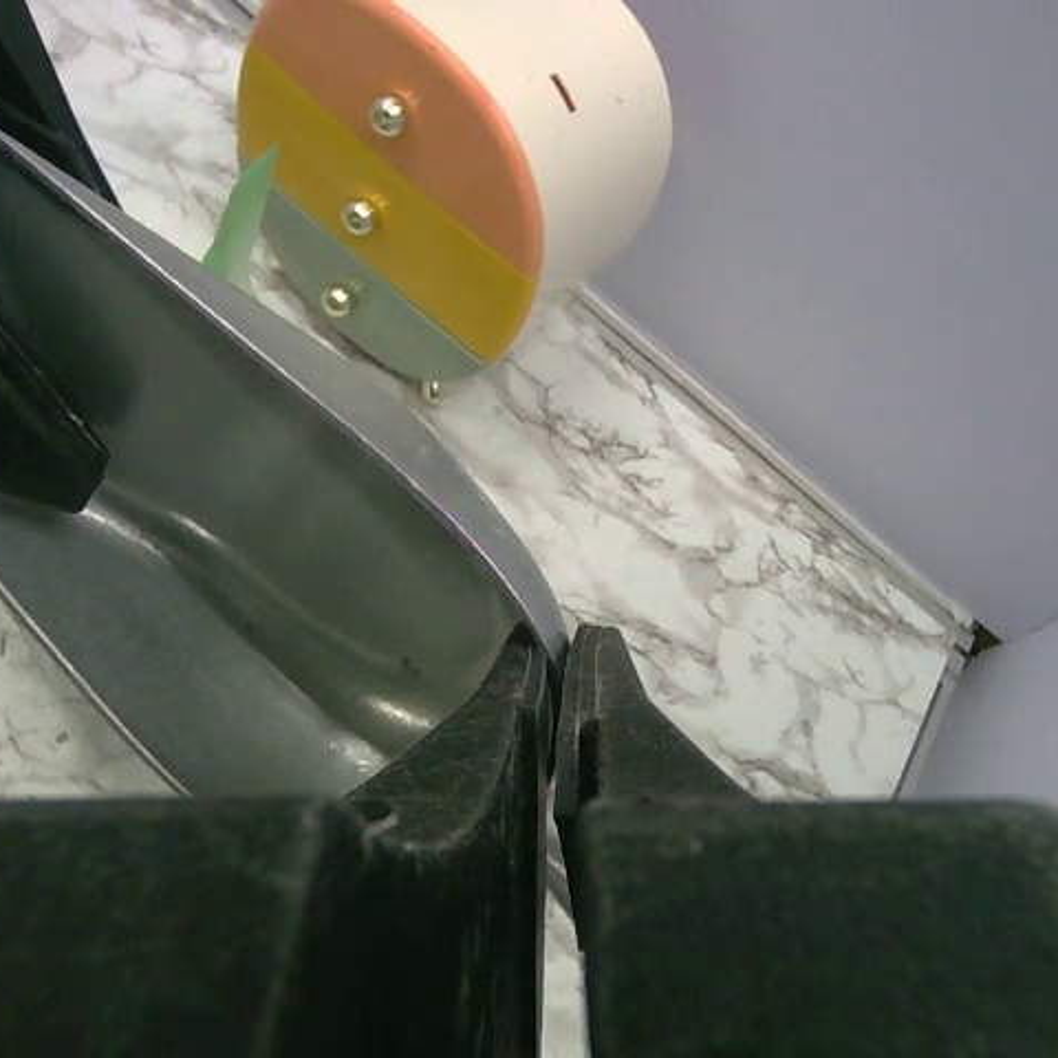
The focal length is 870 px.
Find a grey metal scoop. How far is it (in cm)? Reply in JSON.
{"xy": [281, 589], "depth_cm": 16.9}
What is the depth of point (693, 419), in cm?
75.6
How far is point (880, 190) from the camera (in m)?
0.598
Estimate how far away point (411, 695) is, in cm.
17.0
